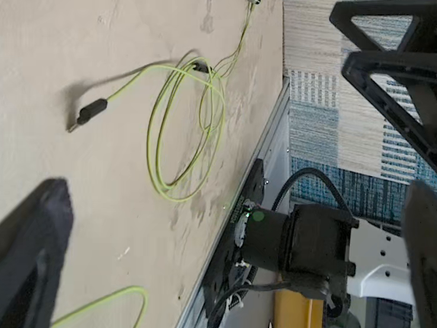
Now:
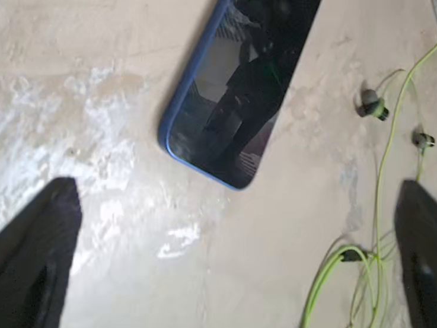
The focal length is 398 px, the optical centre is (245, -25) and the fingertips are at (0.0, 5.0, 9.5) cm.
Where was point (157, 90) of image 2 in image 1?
out of view
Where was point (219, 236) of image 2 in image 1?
out of view
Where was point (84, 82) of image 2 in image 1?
out of view
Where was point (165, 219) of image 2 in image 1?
out of view
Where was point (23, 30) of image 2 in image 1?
out of view
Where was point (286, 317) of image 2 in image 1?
[161, 61]
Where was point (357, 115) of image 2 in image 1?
out of view
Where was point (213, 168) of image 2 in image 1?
out of view
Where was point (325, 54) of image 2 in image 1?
out of view
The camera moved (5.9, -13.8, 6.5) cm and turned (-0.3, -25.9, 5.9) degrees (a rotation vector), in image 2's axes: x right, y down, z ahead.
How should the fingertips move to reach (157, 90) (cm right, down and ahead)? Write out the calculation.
In image 1: out of view, so can't triangulate
Depth by eye ~ 18.2 cm
Right of the camera ~ -4.0 cm
Down from the camera ~ 4.9 cm
From the fingertips = (right, down, depth) - fingertips = (-4.0, 4.9, 18.2) - (0.0, 5.0, 9.5) = (-4.0, -0.1, 8.7) cm
Between the fingers? no
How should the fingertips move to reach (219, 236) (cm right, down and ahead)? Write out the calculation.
In image 1: out of view, so can't triangulate
Depth by eye ~ 20.9 cm
Right of the camera ~ -1.3 cm
Down from the camera ~ 12.9 cm
From the fingertips = (right, down, depth) - fingertips = (-1.3, 12.9, 20.9) - (0.0, 5.0, 9.5) = (-1.3, 7.9, 11.4) cm
Between the fingers? no
